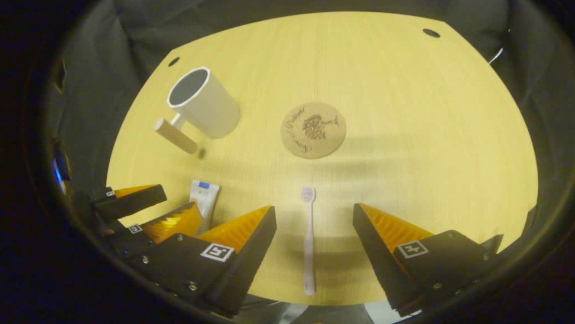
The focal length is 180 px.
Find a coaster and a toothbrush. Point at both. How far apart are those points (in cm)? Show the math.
Coaster: at (313, 130), depth ~ 25.4 cm
Toothbrush: at (308, 190), depth ~ 22.1 cm
Difference in the image plane ~ 8.7 cm
Depth difference = 25.4 - 22.1 = 3.3 cm
Straight-line distance = sqrt(difference in the image plane**2 + depth difference**2) = sqrt(8.7**2 + 3.3**2) = 9.3 cm
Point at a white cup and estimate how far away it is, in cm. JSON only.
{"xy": [199, 98], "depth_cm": 19.2}
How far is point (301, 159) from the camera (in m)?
0.24
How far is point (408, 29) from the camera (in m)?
0.36
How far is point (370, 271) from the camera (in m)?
0.16
